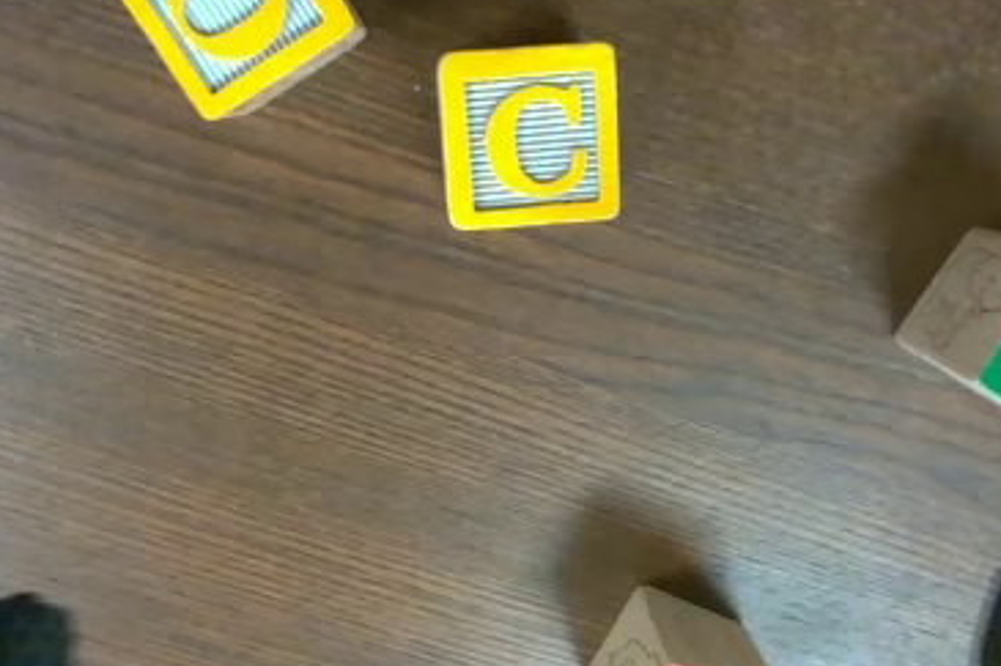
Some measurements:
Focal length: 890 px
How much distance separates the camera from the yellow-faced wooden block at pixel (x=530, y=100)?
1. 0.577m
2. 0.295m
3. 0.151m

3

